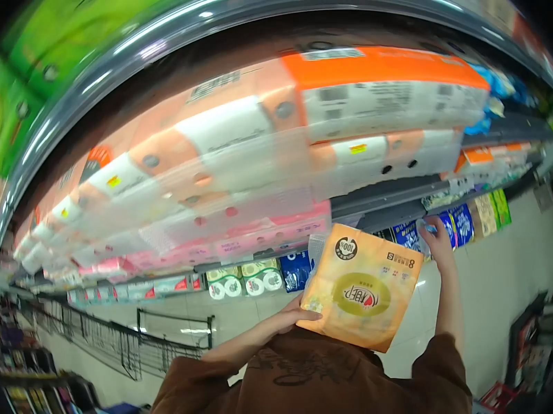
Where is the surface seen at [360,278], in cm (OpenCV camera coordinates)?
(19.4, 16.2, 44.1)

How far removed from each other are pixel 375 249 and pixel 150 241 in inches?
18.52

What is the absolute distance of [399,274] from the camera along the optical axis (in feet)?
1.391

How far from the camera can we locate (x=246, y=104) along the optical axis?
0.160 metres

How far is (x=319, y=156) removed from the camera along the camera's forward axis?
0.244 meters

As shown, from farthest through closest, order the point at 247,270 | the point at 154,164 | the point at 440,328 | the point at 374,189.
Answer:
the point at 247,270, the point at 374,189, the point at 440,328, the point at 154,164

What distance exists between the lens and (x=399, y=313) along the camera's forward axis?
1.317 feet

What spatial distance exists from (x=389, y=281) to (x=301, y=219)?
0.857 ft

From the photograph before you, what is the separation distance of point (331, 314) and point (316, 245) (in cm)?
18.3

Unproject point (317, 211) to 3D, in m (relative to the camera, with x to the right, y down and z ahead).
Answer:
(0.089, 0.009, 0.452)

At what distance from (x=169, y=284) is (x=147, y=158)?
1427mm

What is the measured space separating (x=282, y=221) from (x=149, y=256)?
365 millimetres

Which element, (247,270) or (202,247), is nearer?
(202,247)

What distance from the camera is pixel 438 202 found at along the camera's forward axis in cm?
84.2

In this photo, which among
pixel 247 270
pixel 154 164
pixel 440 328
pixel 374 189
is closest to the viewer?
pixel 154 164

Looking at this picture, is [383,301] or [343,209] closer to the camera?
[383,301]

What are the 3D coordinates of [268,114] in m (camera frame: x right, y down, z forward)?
(-0.007, -0.081, 0.172)

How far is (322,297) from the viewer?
44.7cm

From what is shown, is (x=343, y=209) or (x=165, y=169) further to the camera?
(x=343, y=209)

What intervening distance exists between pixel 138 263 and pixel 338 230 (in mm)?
554

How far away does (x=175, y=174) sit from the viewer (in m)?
0.204

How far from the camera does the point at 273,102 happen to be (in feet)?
0.532

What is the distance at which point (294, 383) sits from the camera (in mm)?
219
